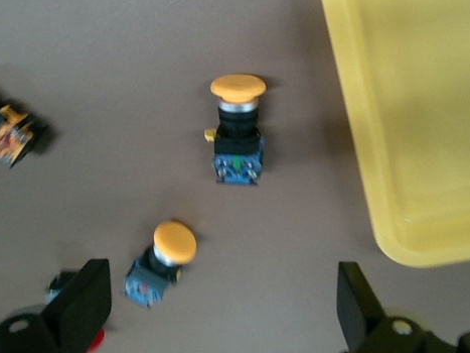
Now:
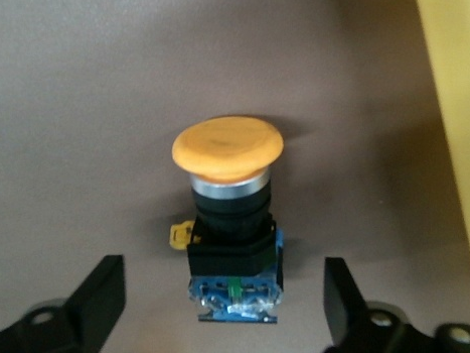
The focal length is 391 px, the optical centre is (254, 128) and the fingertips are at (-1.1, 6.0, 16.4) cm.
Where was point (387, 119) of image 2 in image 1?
[322, 81]
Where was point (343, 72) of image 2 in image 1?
[300, 54]
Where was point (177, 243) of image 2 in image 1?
[209, 136]
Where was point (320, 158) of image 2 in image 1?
[286, 100]
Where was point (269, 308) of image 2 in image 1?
[254, 177]
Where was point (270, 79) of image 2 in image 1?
[261, 55]
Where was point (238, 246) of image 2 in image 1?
[239, 139]
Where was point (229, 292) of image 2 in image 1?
[234, 166]
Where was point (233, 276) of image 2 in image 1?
[236, 155]
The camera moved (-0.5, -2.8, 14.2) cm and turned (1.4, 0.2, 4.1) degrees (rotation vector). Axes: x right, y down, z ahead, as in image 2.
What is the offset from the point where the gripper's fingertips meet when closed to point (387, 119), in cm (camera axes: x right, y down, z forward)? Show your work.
Match in image 1: (322, 81)
Lens distortion: small
Corrected for the turn = (322, 81) rotated by (-1.4, -0.2, -4.1) degrees = (317, 86)
Shift in x = 317 - 387 = -70 px
Pixels from centre = 317 - 254 = 63 px
Depth = (focal length × move right - pixels from centre × move ahead) / shift = (391 × (-0.5) - 63 × 14.2) / (-70) = (-195.5 - 894.6) / (-70) = -1090.1 / (-70) = 15.6 cm
Right of the camera = (x - centre x) × depth / focal length = (387 - 254) × 15.6 / 391 = 5.3 cm
Down from the camera = (y - centre y) × depth / focal length = (119 - 128) × 15.6 / 391 = -0.4 cm
From the fingertips = (right, down, depth) - fingertips = (5.3, -0.4, 15.6) - (-1.1, 6.0, 16.4) = (6.4, -6.4, -0.8) cm
If I closed now, would that point be between the fingertips? no
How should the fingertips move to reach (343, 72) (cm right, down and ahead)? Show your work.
Match in image 1: (300, 54)
Lens distortion: small
Corrected for the turn = (300, 54) rotated by (-1.4, -0.2, -4.1) degrees = (293, 61)
Shift in x = 293 - 343 = -50 px
Pixels from centre = 293 - 254 = 39 px
Depth = (focal length × move right - pixels from centre × move ahead) / shift = (391 × (-0.5) - 39 × 14.2) / (-50) = (-195.5 - 553.8) / (-50) = -749.3 / (-50) = 15.0 cm
Right of the camera = (x - centre x) × depth / focal length = (343 - 254) × 15.0 / 391 = 3.4 cm
Down from the camera = (y - centre y) × depth / focal length = (72 - 128) × 15.0 / 391 = -2.1 cm
From the fingertips = (right, down, depth) - fingertips = (3.4, -2.1, 15.0) - (-1.1, 6.0, 16.4) = (4.5, -8.1, -1.4) cm
If I closed now, would that point be between the fingertips? no
